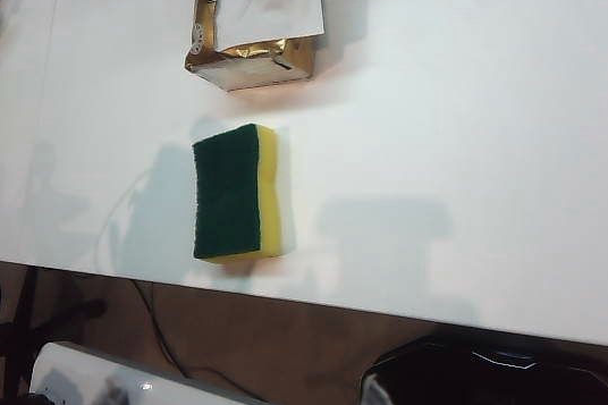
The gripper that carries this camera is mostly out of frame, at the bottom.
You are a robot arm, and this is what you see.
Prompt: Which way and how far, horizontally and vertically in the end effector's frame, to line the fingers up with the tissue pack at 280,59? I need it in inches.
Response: Left: 0.3 in, down: 1.5 in

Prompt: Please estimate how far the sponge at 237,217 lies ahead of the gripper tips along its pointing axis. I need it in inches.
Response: 10.5 in

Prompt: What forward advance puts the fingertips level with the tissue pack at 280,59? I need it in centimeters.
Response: 31.3 cm

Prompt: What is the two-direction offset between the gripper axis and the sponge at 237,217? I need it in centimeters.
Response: Left: 4.2 cm, down: 14.8 cm

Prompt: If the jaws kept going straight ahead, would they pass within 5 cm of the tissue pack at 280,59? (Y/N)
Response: Y

